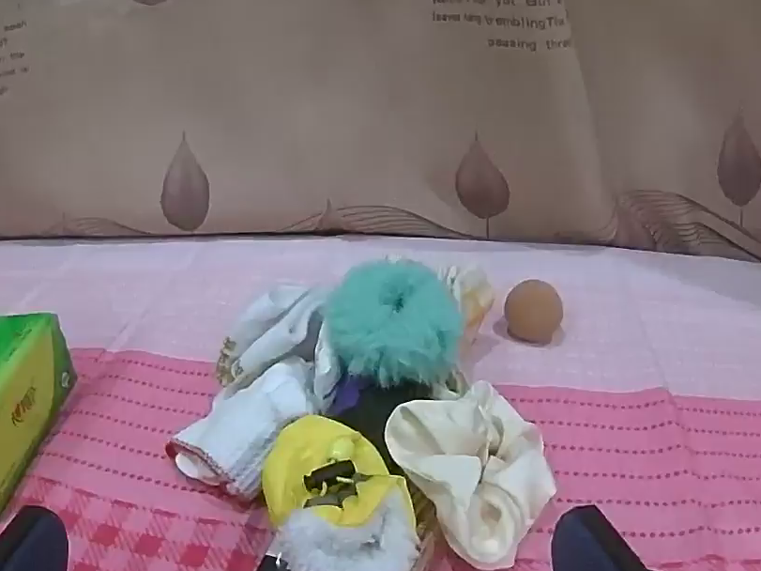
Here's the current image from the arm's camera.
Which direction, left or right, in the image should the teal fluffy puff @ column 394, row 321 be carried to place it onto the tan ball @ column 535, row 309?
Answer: right
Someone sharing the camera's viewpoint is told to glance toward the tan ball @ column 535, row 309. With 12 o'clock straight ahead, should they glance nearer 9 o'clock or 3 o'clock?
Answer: 3 o'clock
